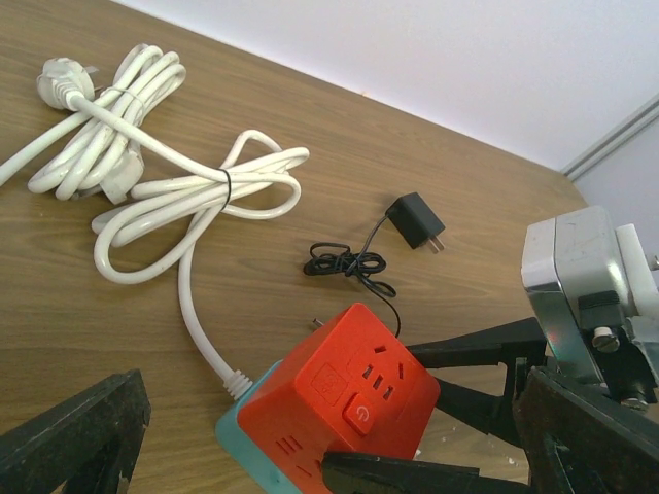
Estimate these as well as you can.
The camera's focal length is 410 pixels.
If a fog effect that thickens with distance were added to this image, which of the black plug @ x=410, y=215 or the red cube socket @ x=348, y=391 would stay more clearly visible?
the red cube socket

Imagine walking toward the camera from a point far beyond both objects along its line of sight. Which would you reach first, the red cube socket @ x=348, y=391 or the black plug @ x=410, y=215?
the black plug

